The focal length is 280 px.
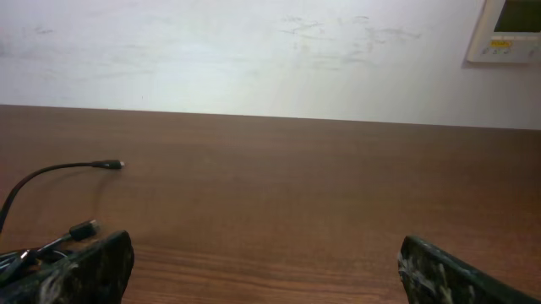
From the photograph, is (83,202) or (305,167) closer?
(83,202)

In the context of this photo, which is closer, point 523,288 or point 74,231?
point 523,288

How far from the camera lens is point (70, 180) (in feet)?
1.339

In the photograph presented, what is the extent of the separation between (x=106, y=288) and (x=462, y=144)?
24.31 inches

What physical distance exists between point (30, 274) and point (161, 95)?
429 millimetres

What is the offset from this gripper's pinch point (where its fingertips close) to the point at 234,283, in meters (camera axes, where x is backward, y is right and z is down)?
(-0.172, -0.033, 0.095)

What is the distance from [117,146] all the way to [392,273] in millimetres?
480

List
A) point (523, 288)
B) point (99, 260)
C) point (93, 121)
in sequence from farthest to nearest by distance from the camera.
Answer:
point (93, 121) → point (523, 288) → point (99, 260)

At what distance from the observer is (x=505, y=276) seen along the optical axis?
0.277m

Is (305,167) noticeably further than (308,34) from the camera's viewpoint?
No

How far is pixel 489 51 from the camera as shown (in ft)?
1.686

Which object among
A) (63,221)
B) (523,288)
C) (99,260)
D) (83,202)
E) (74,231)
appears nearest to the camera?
(99,260)

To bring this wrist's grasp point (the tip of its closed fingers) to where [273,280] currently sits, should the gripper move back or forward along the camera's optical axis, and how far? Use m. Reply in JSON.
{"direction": "forward", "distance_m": 0.176}

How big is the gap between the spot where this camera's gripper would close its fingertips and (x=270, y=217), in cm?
25.7

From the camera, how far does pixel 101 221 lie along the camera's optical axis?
13.24 inches

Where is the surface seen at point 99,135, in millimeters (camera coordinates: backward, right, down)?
(-536, -332, -30)

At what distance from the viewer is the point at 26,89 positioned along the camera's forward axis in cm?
63.9

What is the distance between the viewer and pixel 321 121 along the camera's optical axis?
2.009ft

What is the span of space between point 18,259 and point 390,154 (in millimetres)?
528

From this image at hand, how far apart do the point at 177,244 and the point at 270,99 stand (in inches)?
15.07

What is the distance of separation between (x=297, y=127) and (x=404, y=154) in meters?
0.212

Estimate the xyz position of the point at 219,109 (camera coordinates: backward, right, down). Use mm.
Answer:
(-625, -111, -95)

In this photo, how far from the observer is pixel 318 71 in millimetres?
565

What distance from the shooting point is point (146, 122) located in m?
0.595

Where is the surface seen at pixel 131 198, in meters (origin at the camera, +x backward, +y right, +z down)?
(-0.375, -0.188, 0.065)

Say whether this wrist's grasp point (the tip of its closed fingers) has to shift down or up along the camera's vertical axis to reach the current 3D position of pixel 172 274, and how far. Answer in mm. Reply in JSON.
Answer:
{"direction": "down", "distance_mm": 90}

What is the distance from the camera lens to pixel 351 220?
34.3 centimetres
